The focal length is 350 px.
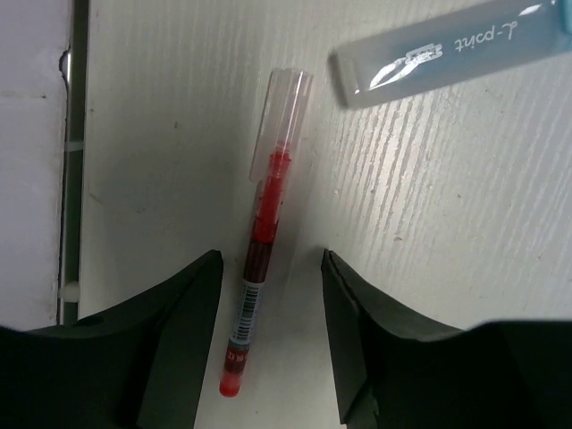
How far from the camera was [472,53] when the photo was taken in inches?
4.63

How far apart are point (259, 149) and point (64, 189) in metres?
0.083

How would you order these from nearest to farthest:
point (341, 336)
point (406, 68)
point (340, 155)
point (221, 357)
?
point (341, 336) < point (406, 68) < point (340, 155) < point (221, 357)

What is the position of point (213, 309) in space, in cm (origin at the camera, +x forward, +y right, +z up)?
(13.1, -2.7, -3.4)

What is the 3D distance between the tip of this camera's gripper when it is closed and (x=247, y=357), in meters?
0.048

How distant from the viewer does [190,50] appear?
131mm

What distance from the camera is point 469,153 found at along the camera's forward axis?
13.8cm

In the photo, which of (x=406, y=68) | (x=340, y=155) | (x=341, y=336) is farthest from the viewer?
(x=340, y=155)

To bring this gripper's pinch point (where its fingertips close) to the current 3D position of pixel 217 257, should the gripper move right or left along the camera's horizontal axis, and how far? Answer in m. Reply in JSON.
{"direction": "left", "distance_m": 0.021}

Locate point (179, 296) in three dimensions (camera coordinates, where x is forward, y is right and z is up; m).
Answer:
(0.093, -0.029, -0.020)

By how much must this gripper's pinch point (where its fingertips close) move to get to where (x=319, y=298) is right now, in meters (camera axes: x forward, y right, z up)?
(0.005, 0.021, -0.018)

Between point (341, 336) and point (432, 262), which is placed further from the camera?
point (432, 262)

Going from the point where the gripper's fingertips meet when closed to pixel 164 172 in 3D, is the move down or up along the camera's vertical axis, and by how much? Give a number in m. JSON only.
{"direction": "up", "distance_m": 0.036}

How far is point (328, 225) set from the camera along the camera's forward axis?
0.146 metres

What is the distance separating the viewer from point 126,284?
0.154 metres

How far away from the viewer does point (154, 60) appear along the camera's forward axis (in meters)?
0.132

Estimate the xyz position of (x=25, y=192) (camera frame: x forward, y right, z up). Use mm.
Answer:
(137, -103, 11)

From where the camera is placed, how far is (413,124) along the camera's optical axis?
0.136 m

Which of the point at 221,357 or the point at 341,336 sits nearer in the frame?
the point at 341,336

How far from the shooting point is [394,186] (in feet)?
0.467

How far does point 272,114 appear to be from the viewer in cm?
13.5

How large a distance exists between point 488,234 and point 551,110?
0.053m

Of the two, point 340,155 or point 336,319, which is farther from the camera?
point 340,155

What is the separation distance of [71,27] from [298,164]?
0.098 meters

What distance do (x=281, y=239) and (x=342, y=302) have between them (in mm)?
56

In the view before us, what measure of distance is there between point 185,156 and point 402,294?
0.358ft

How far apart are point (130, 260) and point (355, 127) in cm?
11.0
